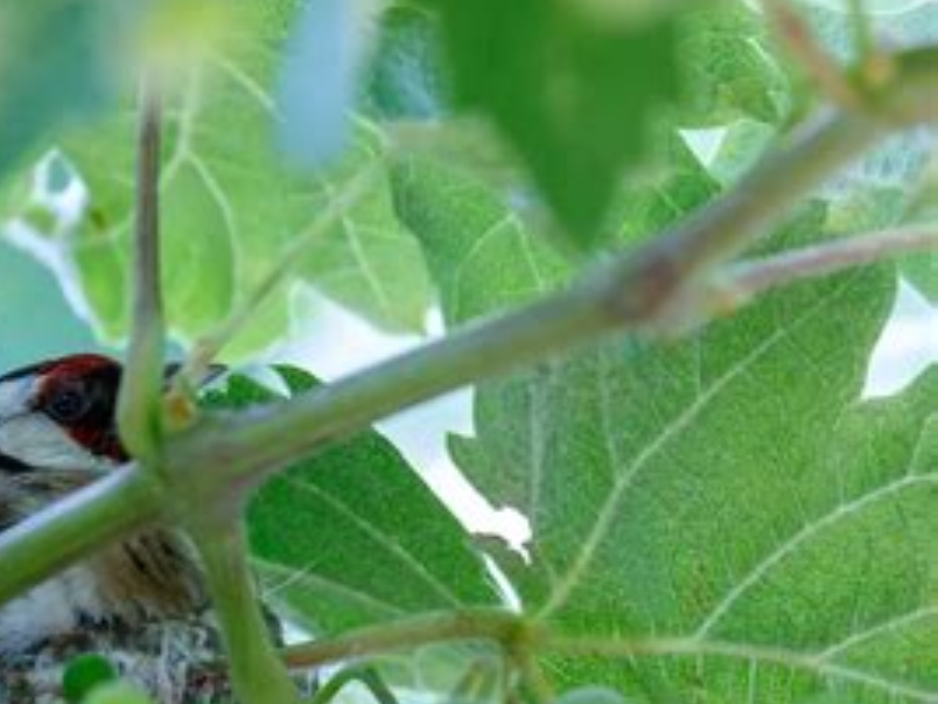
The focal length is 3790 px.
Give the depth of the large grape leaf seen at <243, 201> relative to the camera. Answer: Approx. 47.6 centimeters
